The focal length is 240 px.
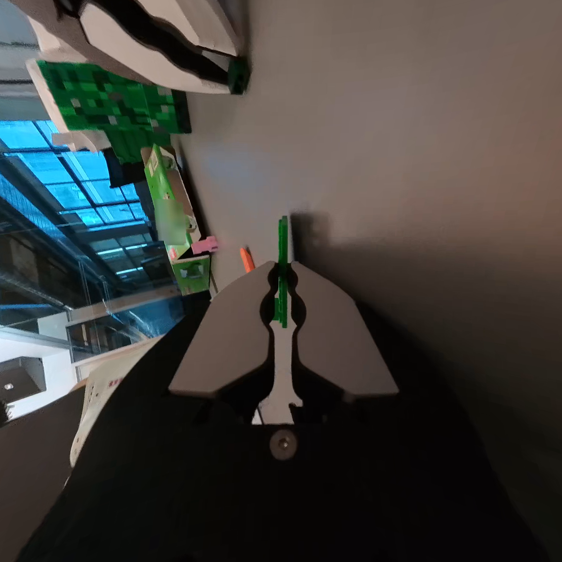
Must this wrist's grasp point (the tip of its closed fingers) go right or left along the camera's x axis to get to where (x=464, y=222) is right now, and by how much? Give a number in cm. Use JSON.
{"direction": "right", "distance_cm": 4.5}

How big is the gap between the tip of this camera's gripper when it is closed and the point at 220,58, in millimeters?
154

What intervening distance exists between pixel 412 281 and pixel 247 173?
15.2 cm

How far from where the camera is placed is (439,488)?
0.143 ft

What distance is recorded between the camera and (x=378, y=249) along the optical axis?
8.6 cm

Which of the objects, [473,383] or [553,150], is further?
[473,383]

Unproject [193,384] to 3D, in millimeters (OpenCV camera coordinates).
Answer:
(-24, 29, 65)

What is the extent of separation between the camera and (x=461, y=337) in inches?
2.67

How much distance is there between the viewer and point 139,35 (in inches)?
5.33

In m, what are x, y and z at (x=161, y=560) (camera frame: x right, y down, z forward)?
(-0.018, 0.043, 0.036)

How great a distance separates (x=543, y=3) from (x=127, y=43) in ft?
0.628

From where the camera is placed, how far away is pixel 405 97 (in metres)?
0.064

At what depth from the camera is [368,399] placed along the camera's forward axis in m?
0.062

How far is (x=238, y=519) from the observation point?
0.132ft

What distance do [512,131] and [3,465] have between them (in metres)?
0.804

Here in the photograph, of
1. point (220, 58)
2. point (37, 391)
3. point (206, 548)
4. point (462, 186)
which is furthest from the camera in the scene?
point (37, 391)

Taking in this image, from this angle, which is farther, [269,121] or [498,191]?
[269,121]

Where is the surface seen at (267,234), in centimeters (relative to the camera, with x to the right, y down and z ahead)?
(-1.0, -3.5, 18.0)

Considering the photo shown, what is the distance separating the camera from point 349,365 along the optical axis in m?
0.071

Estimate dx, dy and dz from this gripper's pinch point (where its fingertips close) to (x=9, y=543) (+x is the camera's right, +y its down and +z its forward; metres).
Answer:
(-0.438, 0.433, 0.237)

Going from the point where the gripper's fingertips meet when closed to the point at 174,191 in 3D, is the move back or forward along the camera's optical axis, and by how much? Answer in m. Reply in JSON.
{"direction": "forward", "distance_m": 0.287}

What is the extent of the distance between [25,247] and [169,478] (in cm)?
575.2

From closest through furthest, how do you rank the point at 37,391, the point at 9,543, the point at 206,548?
the point at 206,548
the point at 9,543
the point at 37,391

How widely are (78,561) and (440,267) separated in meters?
0.095

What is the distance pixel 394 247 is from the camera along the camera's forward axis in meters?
0.080

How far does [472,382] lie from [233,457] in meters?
0.069

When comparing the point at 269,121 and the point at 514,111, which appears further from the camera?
the point at 269,121
